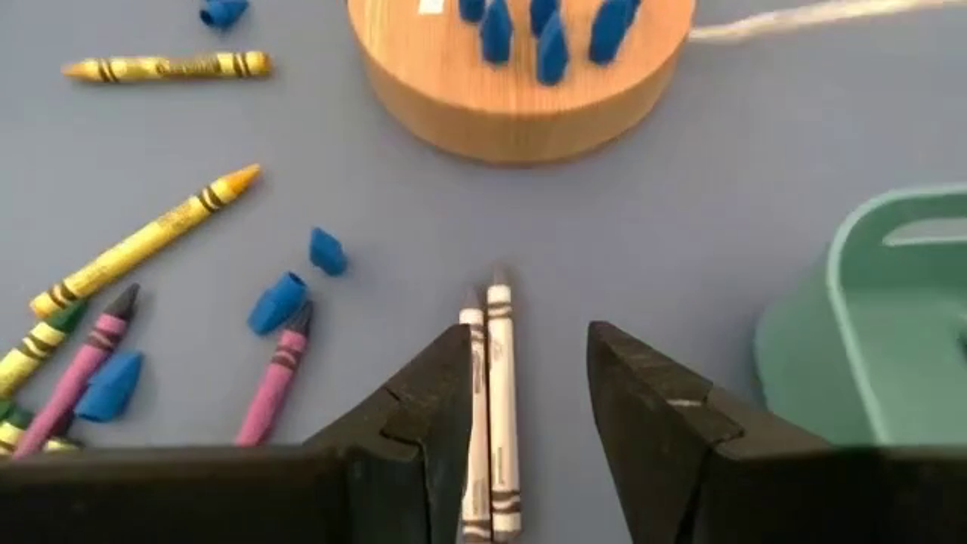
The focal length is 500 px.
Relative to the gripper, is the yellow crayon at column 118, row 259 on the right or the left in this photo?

Left.

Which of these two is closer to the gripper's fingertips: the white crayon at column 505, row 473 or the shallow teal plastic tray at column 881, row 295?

The white crayon.

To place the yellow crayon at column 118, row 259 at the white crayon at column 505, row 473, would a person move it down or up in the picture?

Down.

